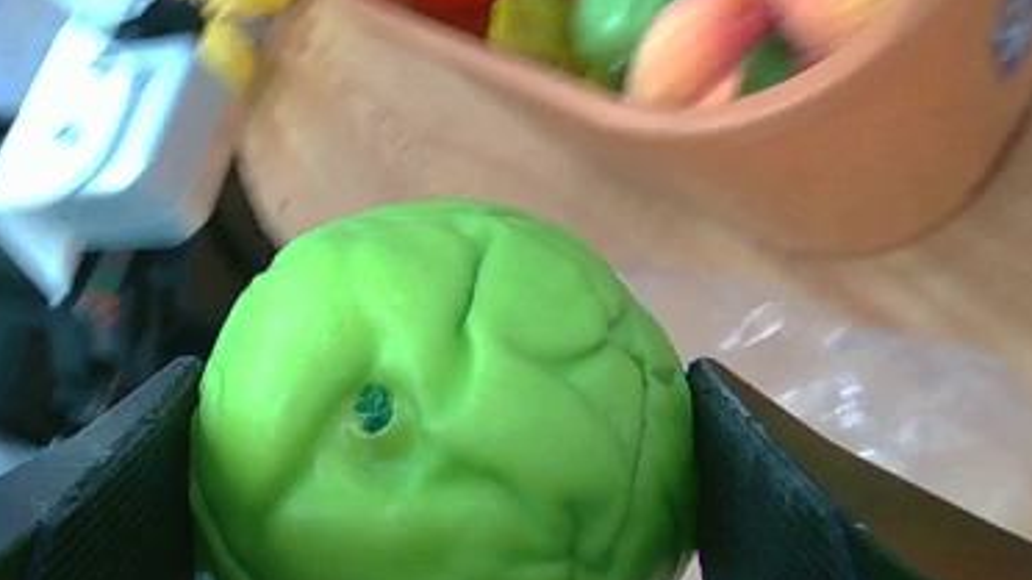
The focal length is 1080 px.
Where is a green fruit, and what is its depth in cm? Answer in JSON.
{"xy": [439, 462], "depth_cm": 11.2}
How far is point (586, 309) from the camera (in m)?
0.124
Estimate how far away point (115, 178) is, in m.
0.233
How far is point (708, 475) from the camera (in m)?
0.128
